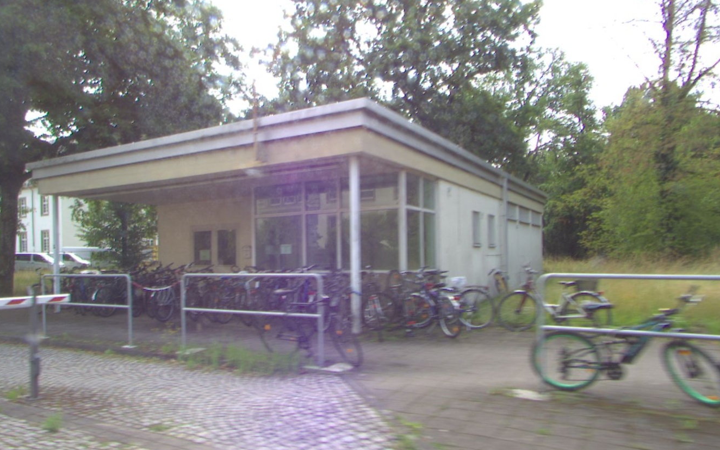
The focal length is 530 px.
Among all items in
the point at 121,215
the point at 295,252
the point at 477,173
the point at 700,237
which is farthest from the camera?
the point at 121,215

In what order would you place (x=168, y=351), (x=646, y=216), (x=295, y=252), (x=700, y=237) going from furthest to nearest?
1. (x=646, y=216)
2. (x=700, y=237)
3. (x=295, y=252)
4. (x=168, y=351)

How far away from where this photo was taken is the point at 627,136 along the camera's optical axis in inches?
901

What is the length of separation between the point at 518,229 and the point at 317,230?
8616 millimetres

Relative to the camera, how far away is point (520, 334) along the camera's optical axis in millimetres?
9198

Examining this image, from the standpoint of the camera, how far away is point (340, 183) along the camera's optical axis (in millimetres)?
11586

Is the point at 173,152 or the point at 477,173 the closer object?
the point at 173,152

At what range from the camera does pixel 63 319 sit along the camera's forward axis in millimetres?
11880

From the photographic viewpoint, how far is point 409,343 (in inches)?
331

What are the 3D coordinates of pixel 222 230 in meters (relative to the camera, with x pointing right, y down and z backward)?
(-4.10, 0.16, -15.58)

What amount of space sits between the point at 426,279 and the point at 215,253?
26.2 feet

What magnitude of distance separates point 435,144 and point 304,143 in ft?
11.3

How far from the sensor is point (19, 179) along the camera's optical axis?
1698 centimetres

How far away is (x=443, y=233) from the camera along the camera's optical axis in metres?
12.7

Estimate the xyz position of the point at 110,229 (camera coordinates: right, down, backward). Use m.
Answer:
(-20.33, 0.32, -41.70)

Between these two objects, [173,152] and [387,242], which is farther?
[387,242]

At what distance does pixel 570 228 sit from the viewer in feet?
144

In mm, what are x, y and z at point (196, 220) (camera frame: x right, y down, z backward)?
(-5070, -143, -16083)

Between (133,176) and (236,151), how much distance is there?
10.1ft

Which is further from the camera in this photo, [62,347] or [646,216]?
[646,216]

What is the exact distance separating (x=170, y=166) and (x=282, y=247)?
305cm

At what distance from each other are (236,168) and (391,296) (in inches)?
149

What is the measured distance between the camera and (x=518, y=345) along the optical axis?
829 centimetres
